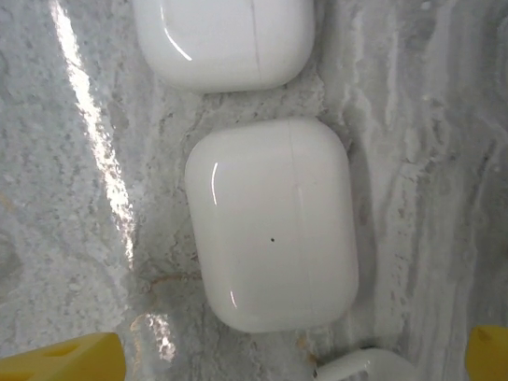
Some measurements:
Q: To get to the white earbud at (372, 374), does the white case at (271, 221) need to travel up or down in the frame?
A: Down.
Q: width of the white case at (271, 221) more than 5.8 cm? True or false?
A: False.
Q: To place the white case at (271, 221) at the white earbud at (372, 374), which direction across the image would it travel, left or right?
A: Right.
